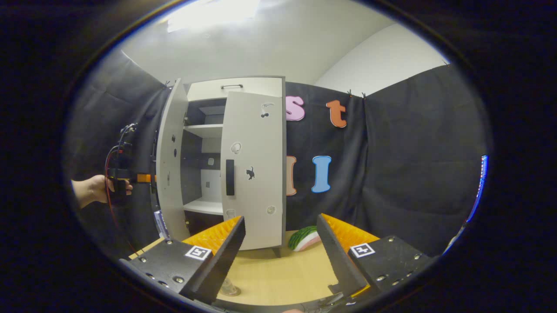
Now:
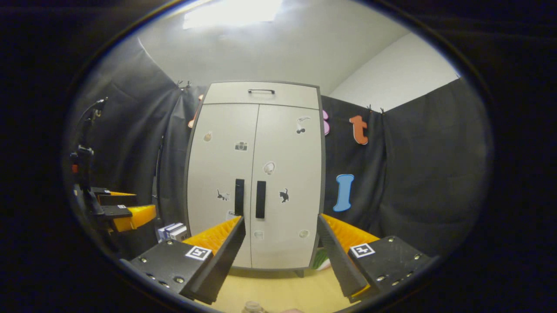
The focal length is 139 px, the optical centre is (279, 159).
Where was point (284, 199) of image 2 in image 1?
[251, 176]
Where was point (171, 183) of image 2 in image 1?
hidden
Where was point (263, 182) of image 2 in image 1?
[231, 161]
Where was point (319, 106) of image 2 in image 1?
[282, 93]
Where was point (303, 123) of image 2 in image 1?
[267, 108]
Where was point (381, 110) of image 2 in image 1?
[362, 95]
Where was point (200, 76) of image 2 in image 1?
[187, 75]
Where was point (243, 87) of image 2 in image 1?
[217, 84]
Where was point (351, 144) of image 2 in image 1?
[329, 128]
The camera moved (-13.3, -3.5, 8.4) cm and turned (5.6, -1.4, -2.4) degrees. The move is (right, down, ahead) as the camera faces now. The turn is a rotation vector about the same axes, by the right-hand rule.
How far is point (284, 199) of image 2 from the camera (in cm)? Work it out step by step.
In image 1: (251, 176)
Lens distortion: too large to triangulate
Estimated depth ≈ 49.1 cm
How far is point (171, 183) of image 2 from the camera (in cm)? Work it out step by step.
In image 1: hidden, so can't triangulate
Estimated depth ≈ 68.7 cm
